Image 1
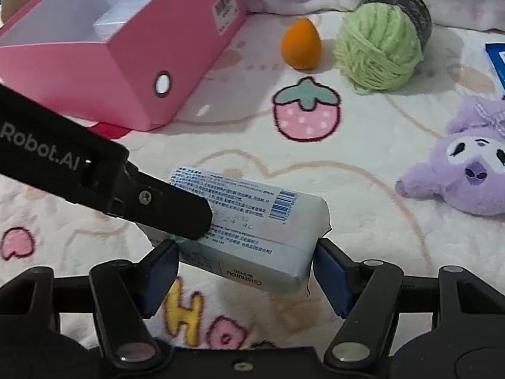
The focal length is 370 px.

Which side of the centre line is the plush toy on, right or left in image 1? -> right
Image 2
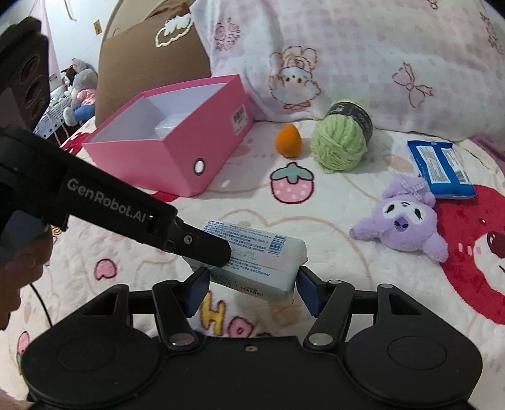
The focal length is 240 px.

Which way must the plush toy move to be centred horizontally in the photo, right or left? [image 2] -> left
